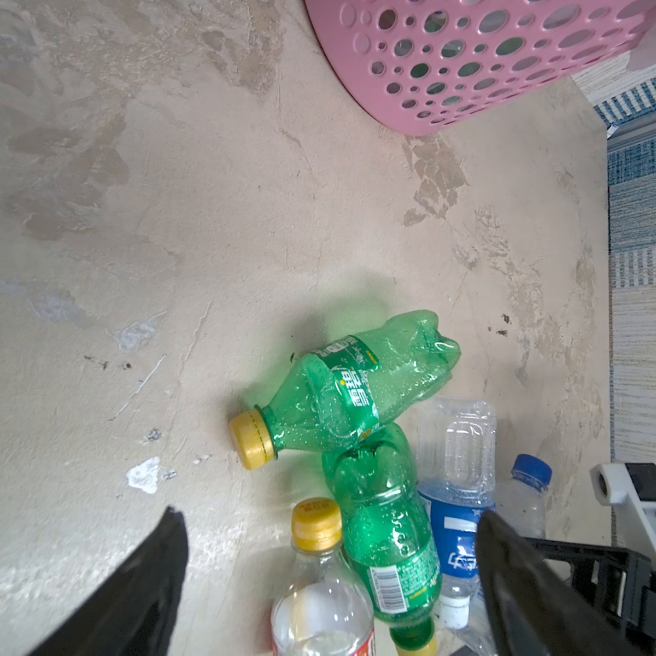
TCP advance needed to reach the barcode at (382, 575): 7.5 cm
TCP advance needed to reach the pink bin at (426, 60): 22.4 cm
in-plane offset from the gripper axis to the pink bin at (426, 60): 6.6 cm to the right / 12.2 cm up
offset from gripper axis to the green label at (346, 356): 1.1 cm to the right / 3.3 cm down
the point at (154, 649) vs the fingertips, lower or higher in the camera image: lower
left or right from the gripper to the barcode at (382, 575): right
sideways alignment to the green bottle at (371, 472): 2.7 cm to the right
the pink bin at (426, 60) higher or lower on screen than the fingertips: higher
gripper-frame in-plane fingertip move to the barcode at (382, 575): 3.4 cm to the right / 14.9 cm down
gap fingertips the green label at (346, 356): 13.4 cm
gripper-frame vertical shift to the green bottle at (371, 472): 9.4 cm down
